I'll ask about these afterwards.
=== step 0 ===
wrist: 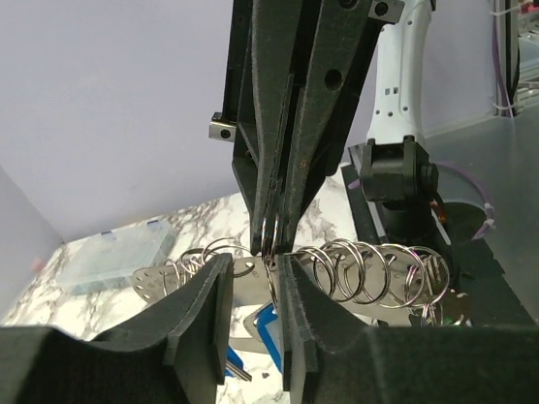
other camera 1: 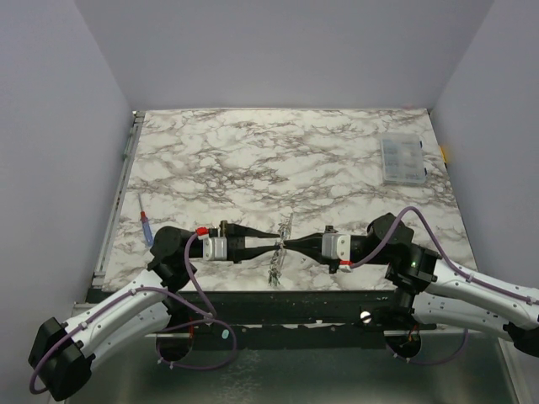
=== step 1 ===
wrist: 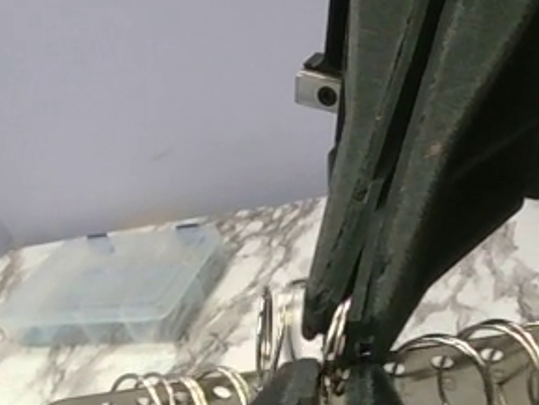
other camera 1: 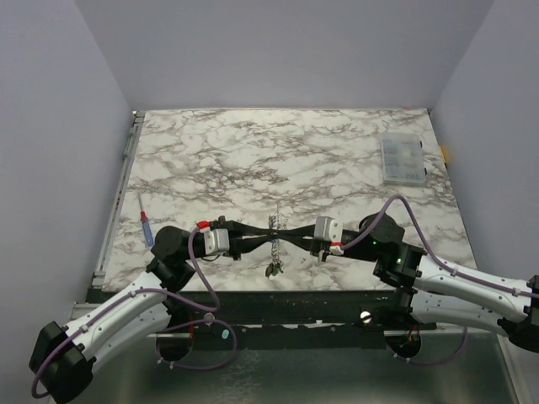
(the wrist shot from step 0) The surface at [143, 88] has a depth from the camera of 74.7 cm.
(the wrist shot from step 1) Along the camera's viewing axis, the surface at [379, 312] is 13.5 cm out.
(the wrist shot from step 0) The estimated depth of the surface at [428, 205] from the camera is 49.8 cm.
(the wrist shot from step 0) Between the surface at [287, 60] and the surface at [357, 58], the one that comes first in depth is the surface at [287, 60].
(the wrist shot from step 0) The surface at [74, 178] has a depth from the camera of 86.5 cm.
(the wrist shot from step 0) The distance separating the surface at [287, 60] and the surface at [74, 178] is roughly 83.4 cm.
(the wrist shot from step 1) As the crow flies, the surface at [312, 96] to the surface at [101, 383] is 51.3 cm.
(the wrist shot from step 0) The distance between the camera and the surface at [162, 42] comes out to 69.8 cm.
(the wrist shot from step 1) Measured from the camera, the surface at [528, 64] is 14.9 cm away.
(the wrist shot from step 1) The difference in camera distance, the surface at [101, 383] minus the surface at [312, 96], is 44.7 cm.
